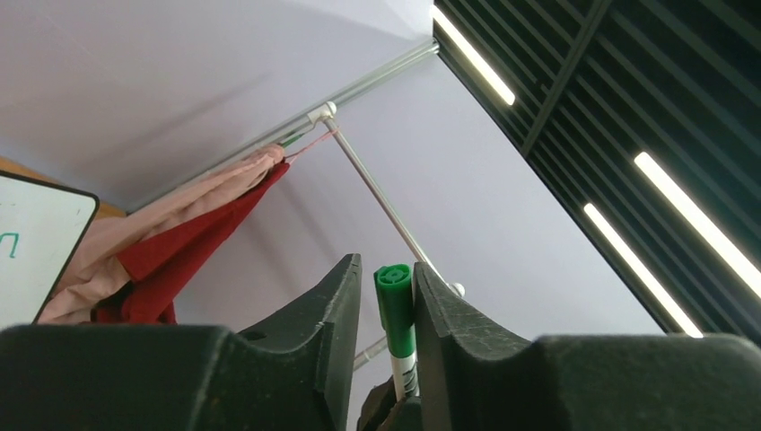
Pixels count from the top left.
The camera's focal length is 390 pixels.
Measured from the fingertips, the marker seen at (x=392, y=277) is 0.7 in away.
